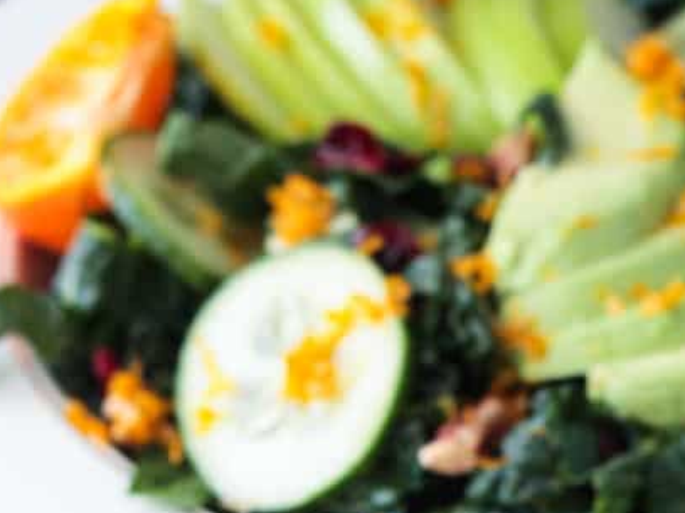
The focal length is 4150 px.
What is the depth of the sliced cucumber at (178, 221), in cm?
82.4
